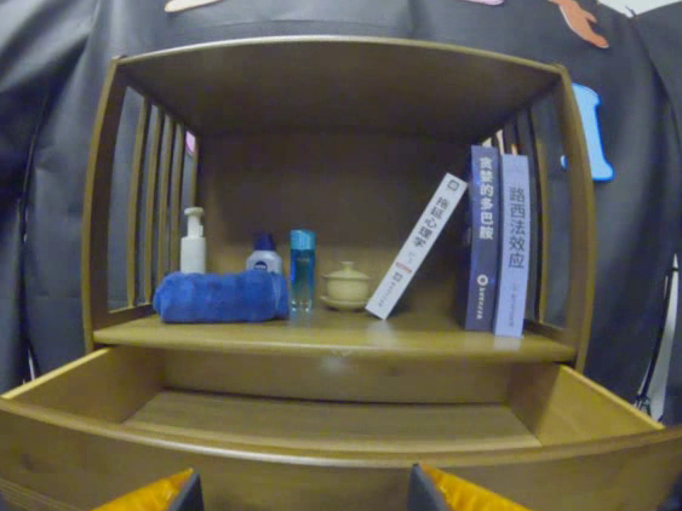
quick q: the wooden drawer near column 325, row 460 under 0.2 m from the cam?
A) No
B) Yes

B

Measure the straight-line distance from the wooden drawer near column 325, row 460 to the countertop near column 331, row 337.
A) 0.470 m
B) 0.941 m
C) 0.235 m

C

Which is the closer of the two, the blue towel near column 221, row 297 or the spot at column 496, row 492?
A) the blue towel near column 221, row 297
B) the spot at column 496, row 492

B

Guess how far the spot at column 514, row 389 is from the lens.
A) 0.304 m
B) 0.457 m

B

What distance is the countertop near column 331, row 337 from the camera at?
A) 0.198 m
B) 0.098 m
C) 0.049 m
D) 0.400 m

D

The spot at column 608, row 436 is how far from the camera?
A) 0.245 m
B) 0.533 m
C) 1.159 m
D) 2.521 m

A

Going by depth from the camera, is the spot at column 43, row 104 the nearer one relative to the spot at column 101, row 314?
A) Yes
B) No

B

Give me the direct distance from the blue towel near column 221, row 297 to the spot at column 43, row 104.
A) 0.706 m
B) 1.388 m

A

